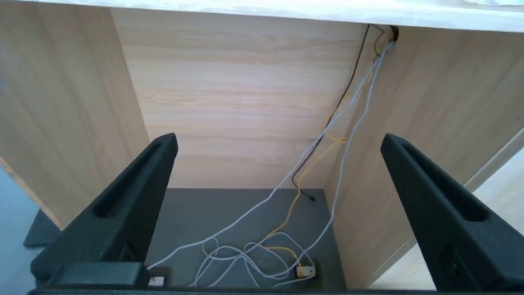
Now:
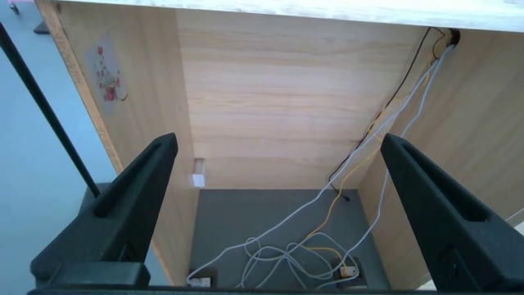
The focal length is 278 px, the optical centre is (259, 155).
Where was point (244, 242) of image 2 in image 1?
[202, 240]
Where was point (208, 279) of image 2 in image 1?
[161, 277]
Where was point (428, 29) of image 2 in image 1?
[368, 26]
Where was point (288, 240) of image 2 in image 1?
[247, 239]
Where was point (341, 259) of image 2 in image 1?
[297, 258]
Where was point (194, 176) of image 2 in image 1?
hidden
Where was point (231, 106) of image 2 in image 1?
[181, 104]
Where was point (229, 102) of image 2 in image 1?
[179, 99]
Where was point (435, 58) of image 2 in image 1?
[377, 55]
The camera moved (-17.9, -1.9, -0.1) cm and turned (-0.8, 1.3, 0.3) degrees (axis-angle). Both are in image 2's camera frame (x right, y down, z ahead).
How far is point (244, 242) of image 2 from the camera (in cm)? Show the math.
Same point in image 1: (202, 240)
Lens distortion: small
With the camera's turn undone = (202, 240) rotated by (0.8, -1.3, -0.3) degrees = (196, 236)
Shift in x = 196 - 244 = -48 px
Pixels from centre = 196 - 259 = -63 px
Depth = (focal length × move right - pixels from centre × move ahead) / shift = (278 × (-17.9) - (-63) × (-0.1)) / (-48) = (-4976.2 - 6.3) / (-48) = -4982.5 / (-48) = 103.8 cm
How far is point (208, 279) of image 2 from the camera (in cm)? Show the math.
Same point in image 1: (161, 277)
Lens distortion: small
With the camera's turn undone = (161, 277) rotated by (0.8, -1.3, -0.3) degrees = (155, 274)
Shift in x = 155 - 208 = -53 px
Pixels from centre = 155 - 259 = -104 px
Depth = (focal length × move right - pixels from centre × move ahead) / shift = (278 × (-17.9) - (-104) × (-0.1)) / (-53) = (-4976.2 - 10.4) / (-53) = -4986.6 / (-53) = 94.1 cm
